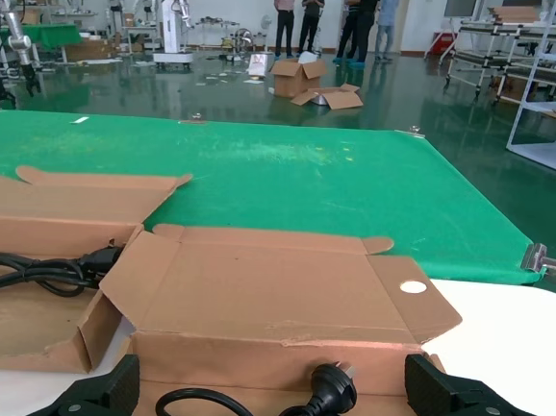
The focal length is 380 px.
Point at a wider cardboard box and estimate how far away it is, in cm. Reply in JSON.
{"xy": [293, 78], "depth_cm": 388.1}
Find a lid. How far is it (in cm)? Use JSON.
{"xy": [48, 195], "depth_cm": 56.8}
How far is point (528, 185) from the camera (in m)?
2.25
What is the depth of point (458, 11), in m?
5.44
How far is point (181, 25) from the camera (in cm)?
587.4
